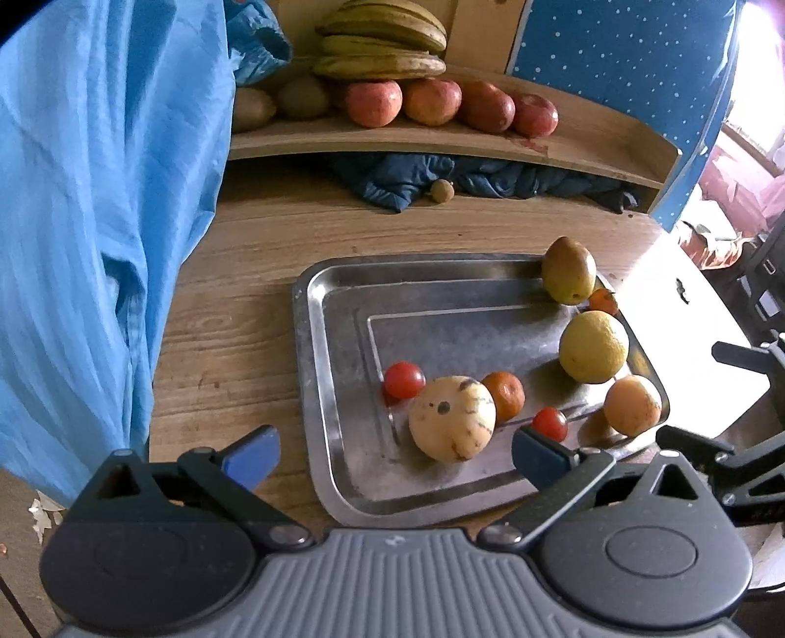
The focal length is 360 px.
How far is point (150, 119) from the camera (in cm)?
18.7
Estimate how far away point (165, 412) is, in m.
0.199
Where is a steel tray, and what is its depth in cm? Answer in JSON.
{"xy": [475, 315], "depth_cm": 28.8}
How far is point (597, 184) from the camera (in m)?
0.445
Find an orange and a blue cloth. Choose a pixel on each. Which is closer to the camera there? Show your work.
Orange: pixel (505, 386), depth ≈ 22.2 cm
Blue cloth: pixel (93, 324), depth ≈ 13.5 cm
Compare the depths: 13.5 < 22.2
Closer to the camera: blue cloth
